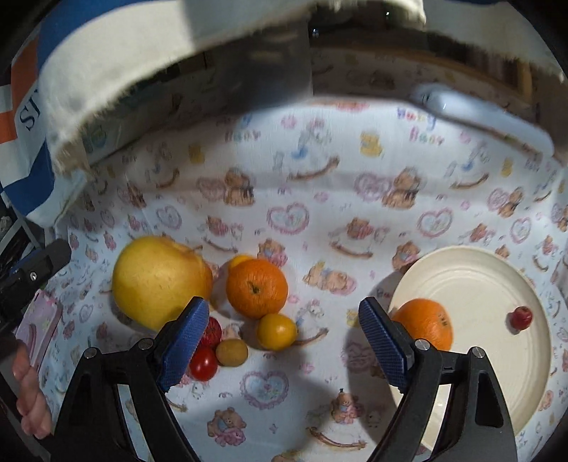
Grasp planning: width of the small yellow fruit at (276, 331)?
It measures about 3.0 cm.
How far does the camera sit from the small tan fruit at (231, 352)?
The depth is 13.9 cm.
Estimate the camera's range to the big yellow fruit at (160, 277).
Maybe 12.9 cm.
